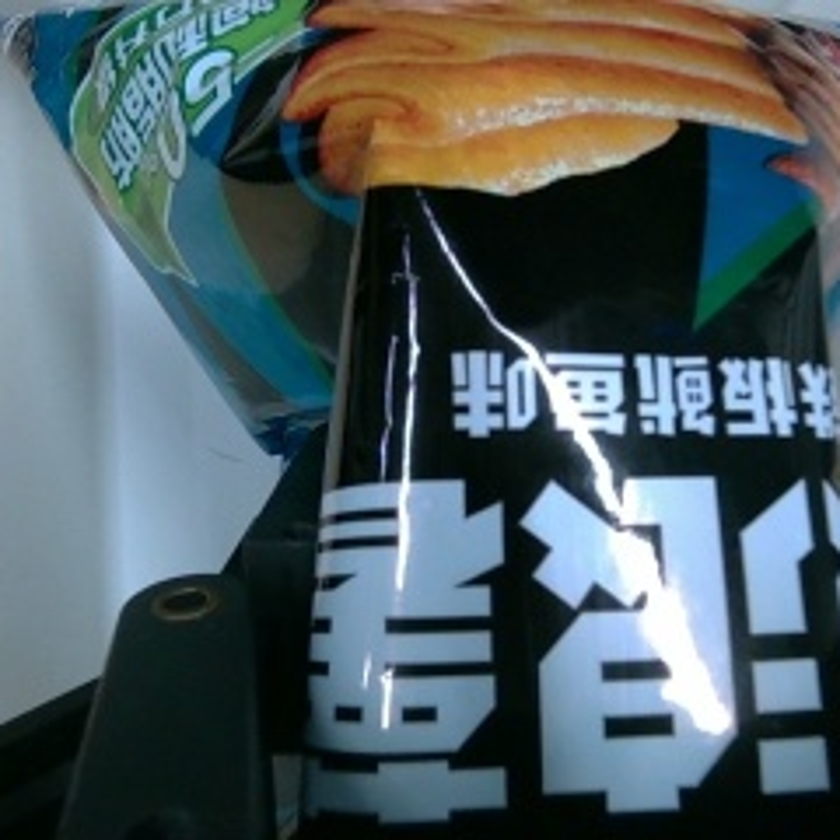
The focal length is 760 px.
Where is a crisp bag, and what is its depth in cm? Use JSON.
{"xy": [589, 645], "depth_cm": 6.2}
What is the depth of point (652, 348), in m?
0.066
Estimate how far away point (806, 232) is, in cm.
7.2
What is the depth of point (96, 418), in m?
0.175
